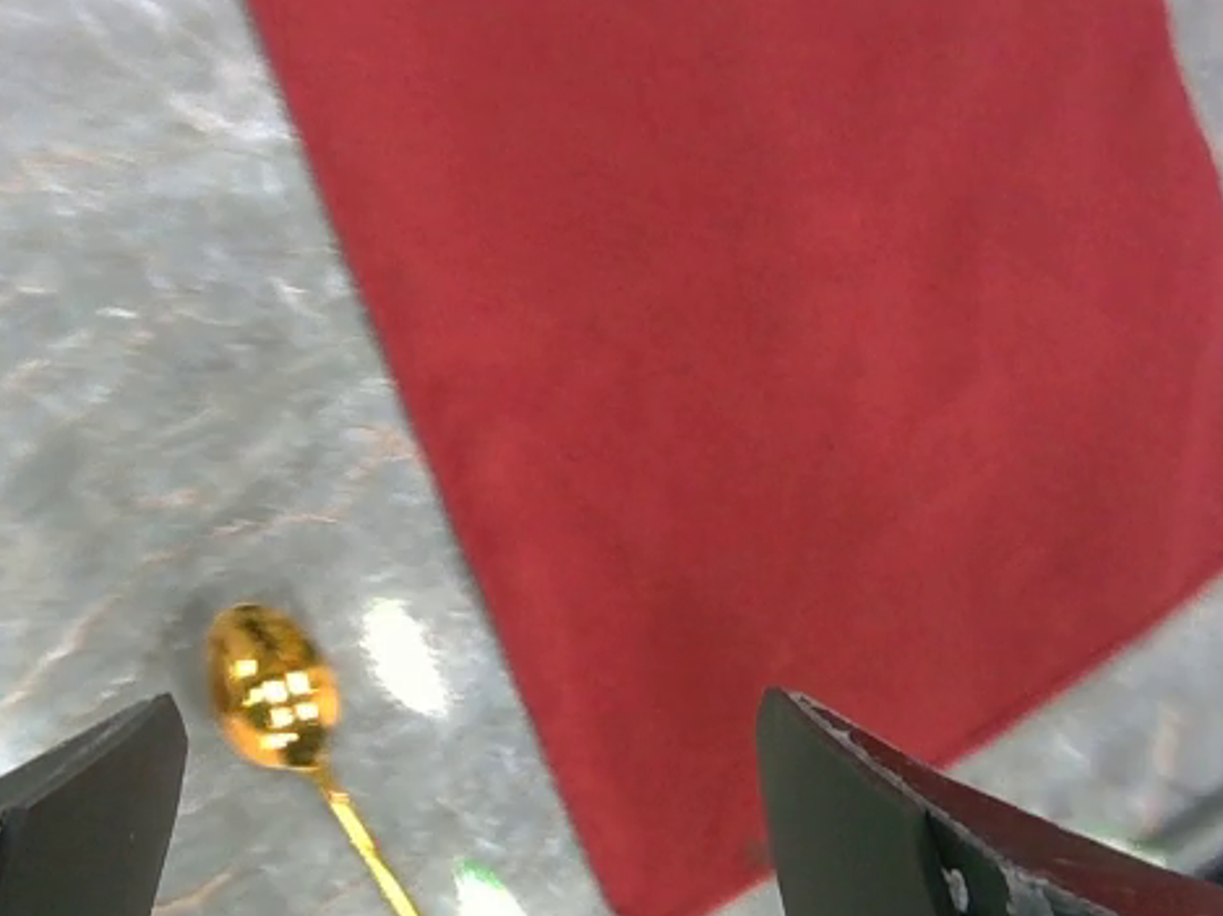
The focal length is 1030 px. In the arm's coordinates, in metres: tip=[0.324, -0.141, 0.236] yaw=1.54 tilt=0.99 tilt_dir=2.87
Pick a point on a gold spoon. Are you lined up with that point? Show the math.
Gold spoon: at (269, 677)
Spot straight below the gripper: (271, 690)
Error right in the picture ≈ 0.000 m
Error up in the picture ≈ 0.004 m
Picture right, in the arm's axes = (cos(yaw), sin(yaw)) = (cos(1.54), sin(1.54)) = (0.031, 1.000)
Picture up, in the arm's axes = (-sin(yaw), cos(yaw)) = (-1.000, 0.031)
Move = error right × picture right + error up × picture up = 0.000 × (0.031, 1.000) + 0.004 × (-1.000, 0.031) = (-0.004, 0.000) m
New position = tip + move = (0.324, -0.141) + (-0.004, 0.000) = (0.320, -0.141) m
Distance to move = √((-0.004)² + 0.000²) = 0.004 m
Lined up (within 0.02 m)? 0.004 < 0.02, so yes
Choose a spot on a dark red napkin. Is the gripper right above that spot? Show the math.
Dark red napkin: at (809, 306)
Spot straight below the gripper: (271, 690)
Error right in the picture ≈ 0.239 m
Error up in the picture ≈ 0.165 m
Picture right, in the arm's axes = (cos(yaw), sin(yaw)) = (cos(1.54), sin(1.54)) = (0.031, 1.000)
Picture up, in the arm's axes = (-sin(yaw), cos(yaw)) = (-1.000, 0.031)
Move = error right × picture right + error up × picture up = 0.239 × (0.031, 1.000) + 0.165 × (-1.000, 0.031) = (-0.158, 0.244) m
New position = tip + move = (0.324, -0.141) + (-0.158, 0.244) = (0.166, 0.103) m
Distance to move = √((-0.158)² + 0.244²) = 0.291 m
Lined up (within 0.02 m)? 0.291 ≥ 0.02, so no
